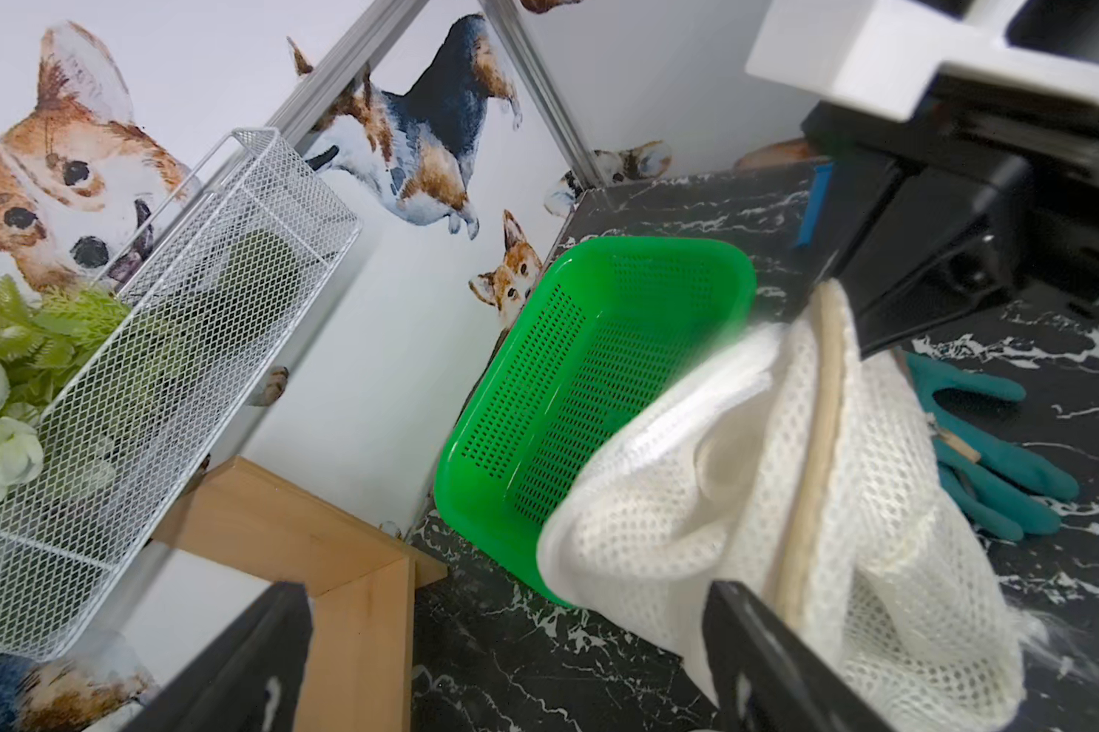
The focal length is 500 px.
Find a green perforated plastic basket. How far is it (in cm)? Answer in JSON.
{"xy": [635, 305], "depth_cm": 66.3}
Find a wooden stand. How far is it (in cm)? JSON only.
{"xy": [245, 520], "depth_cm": 47.3}
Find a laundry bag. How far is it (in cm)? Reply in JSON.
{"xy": [768, 480], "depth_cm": 15.0}
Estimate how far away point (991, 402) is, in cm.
41.0
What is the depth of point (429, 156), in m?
0.686
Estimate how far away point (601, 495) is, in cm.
17.2
